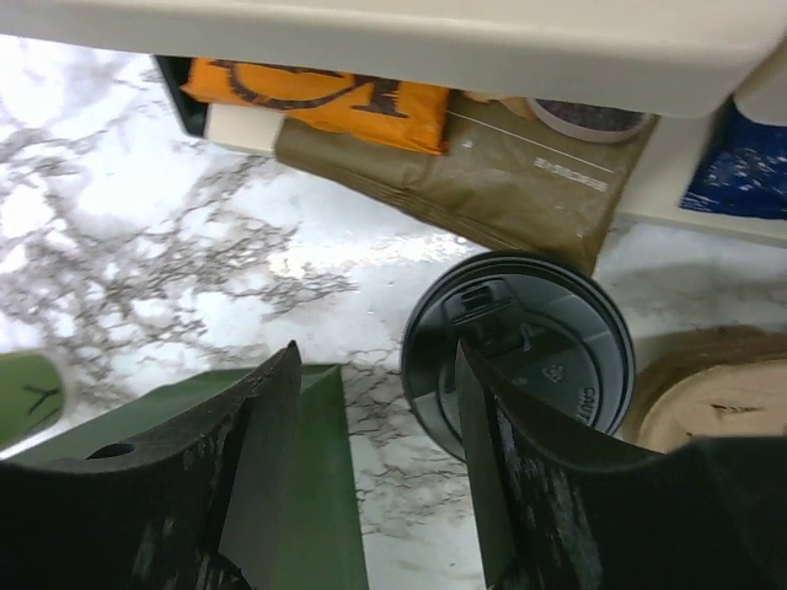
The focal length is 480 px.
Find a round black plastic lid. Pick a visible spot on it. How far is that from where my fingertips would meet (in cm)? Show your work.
Where the fingertips would meet: at (376, 361), depth ≈ 14.9 cm
Round black plastic lid: at (545, 325), depth ≈ 17.3 cm
Forward = object depth - fingertip depth = 17.3 - 14.9 = 2.4 cm
Right of the fingertips ≈ 5.9 cm
Down from the fingertips ≈ -1.0 cm
Distance = √(forward² + right² + down²) = √(2.4² + 5.9² + (-1.0)²) = 6.4 cm
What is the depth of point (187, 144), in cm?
34.2
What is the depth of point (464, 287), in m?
0.177
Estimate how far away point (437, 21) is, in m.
0.063
